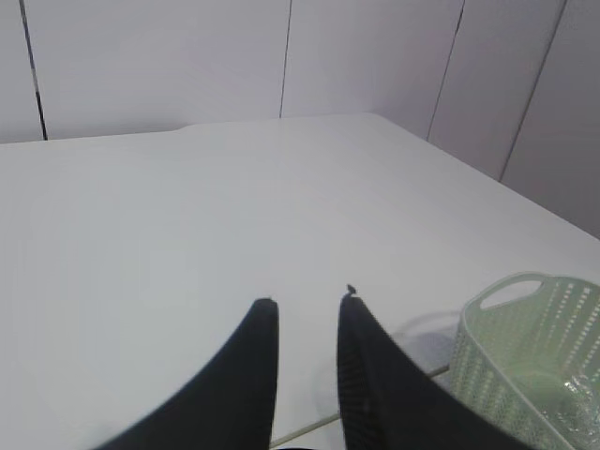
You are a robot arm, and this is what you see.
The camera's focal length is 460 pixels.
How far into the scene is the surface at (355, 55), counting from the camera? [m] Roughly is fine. 0.89 m
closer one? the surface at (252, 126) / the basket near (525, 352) The basket near (525, 352)
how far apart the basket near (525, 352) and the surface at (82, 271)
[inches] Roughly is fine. 16 in
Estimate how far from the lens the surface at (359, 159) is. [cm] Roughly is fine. 75 cm
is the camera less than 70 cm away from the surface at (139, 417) Yes
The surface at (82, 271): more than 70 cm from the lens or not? No
